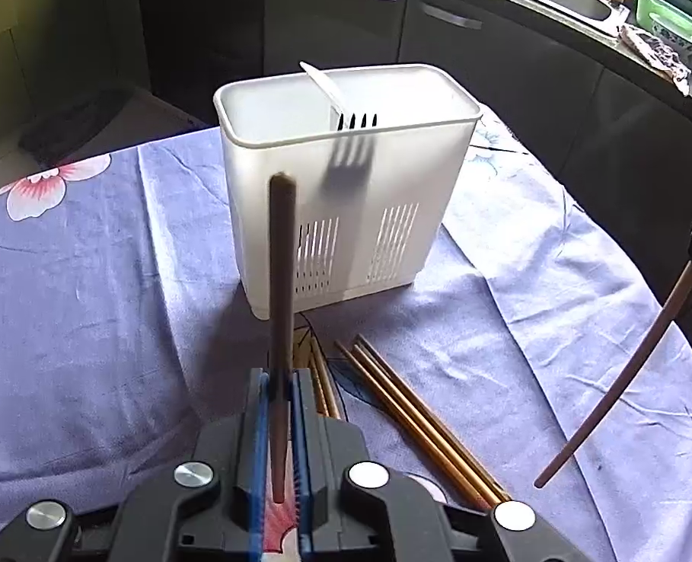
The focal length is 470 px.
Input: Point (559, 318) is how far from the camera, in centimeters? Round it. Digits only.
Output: 37
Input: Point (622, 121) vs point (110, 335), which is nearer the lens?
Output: point (110, 335)
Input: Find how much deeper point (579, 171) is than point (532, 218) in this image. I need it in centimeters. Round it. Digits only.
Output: 38
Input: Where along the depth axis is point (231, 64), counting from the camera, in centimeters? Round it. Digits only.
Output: 126
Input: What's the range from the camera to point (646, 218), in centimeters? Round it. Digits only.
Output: 77
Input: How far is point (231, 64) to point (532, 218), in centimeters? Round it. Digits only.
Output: 113
